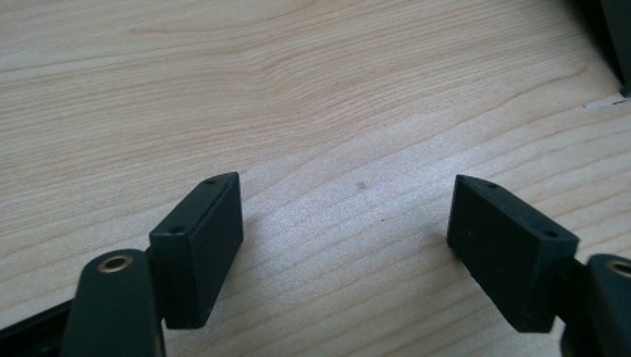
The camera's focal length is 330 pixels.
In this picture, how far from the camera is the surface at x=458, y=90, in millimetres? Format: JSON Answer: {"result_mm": 143}
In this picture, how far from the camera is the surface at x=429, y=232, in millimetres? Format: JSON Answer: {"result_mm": 113}
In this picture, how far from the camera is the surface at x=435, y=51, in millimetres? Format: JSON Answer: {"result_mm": 154}
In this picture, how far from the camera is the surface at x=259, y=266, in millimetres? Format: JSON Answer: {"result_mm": 106}
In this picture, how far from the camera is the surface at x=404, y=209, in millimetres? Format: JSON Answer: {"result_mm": 117}
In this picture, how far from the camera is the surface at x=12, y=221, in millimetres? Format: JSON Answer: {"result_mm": 112}
